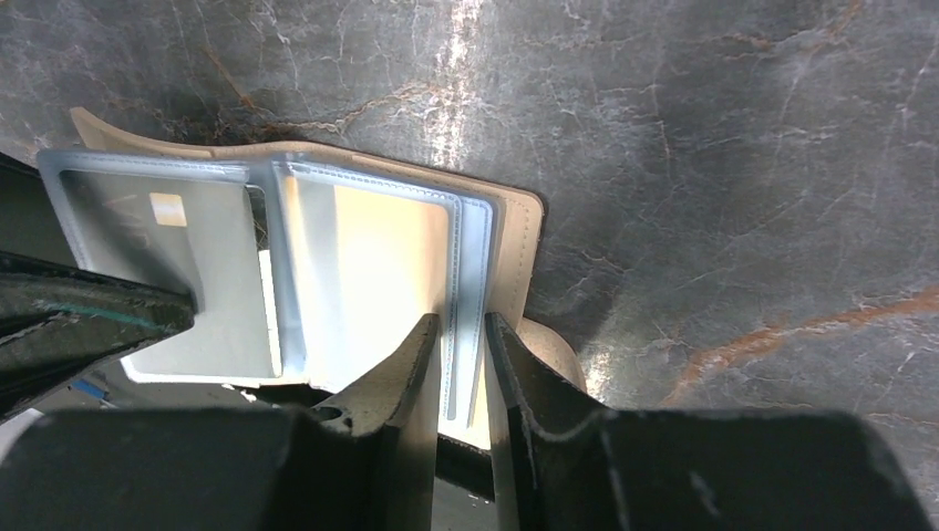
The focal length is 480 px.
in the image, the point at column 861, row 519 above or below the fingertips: Below.
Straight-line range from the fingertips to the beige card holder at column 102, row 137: 15.1 centimetres.
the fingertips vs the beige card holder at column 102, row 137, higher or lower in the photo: Lower.
